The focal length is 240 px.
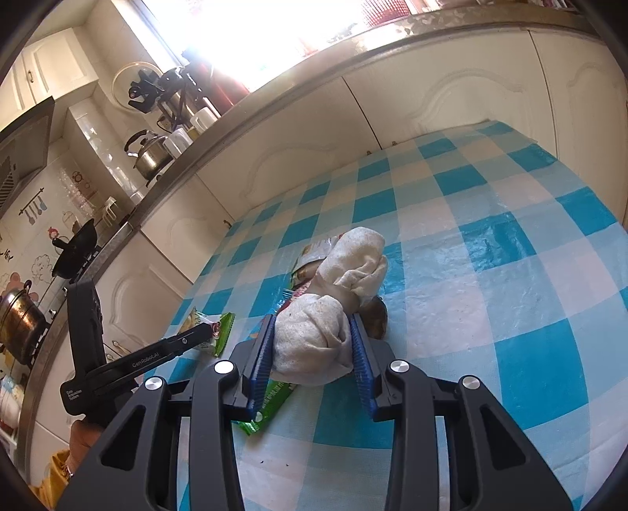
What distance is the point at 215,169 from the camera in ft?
1.642

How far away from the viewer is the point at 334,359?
101 mm

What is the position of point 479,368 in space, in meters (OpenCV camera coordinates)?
(0.091, 0.060, 0.102)

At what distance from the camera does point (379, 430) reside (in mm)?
108

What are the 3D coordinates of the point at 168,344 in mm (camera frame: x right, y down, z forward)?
(-130, 74, 176)

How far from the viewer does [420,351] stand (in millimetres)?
132

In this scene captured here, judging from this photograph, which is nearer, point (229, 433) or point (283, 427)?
point (229, 433)

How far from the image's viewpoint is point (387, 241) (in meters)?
0.224

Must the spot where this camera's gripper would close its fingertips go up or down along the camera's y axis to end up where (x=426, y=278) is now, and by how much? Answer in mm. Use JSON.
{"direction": "up", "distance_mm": 23}

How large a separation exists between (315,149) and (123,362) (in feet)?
1.468

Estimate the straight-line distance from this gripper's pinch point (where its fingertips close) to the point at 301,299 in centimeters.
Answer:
2.0

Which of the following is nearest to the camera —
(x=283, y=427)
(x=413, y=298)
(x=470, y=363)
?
(x=470, y=363)

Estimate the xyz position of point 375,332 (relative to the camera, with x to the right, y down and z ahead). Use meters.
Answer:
(0.034, 0.040, 0.129)

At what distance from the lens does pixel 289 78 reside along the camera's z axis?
322 millimetres

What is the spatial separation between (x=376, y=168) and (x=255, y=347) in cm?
34.7

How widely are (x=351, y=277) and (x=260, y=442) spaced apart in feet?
0.439

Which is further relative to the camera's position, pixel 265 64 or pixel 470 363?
pixel 265 64

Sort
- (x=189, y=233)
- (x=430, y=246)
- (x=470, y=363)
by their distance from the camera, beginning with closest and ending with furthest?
(x=470, y=363) < (x=430, y=246) < (x=189, y=233)

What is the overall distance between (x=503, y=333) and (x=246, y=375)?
5.45 inches

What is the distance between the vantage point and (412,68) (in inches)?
11.15

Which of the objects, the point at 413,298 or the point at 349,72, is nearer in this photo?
the point at 413,298

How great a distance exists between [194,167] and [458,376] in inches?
24.08

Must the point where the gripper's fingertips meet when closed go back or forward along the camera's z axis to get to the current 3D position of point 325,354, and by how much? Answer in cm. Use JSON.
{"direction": "back", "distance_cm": 3.3}

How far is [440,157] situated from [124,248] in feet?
3.055

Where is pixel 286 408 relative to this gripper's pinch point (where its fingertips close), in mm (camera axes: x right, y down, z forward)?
(-22, 68, 18)

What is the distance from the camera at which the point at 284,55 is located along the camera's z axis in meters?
0.709

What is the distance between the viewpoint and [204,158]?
1.558 ft
